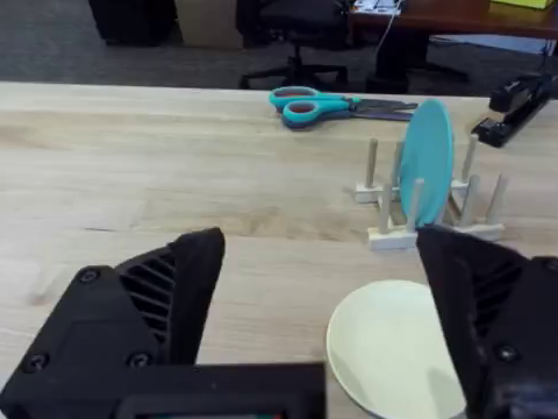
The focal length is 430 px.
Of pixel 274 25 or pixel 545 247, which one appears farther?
pixel 274 25

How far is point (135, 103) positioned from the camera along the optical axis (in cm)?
63.4

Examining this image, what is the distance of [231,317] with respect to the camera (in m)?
0.342

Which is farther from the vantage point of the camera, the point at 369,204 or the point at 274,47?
the point at 274,47

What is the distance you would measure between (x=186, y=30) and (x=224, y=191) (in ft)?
10.155

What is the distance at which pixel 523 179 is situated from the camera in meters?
0.452

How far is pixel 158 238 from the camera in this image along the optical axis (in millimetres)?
416

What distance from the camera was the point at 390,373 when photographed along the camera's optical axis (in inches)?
11.38

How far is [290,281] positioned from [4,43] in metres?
4.094

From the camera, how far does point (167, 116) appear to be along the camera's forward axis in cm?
59.9

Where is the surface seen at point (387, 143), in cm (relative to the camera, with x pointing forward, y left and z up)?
(52.2, -13.6, 8.2)

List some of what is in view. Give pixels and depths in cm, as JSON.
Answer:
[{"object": "yellow plate", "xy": [388, 348], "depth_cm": 30.3}]

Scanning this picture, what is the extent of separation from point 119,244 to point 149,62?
302.4 cm

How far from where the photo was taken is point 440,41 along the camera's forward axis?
9.879 ft

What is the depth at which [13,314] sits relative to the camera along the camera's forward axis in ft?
1.179

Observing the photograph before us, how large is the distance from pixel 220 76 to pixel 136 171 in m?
2.550

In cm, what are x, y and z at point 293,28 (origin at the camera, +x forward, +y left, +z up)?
(207.2, -7.3, 88.7)

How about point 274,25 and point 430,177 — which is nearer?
point 430,177
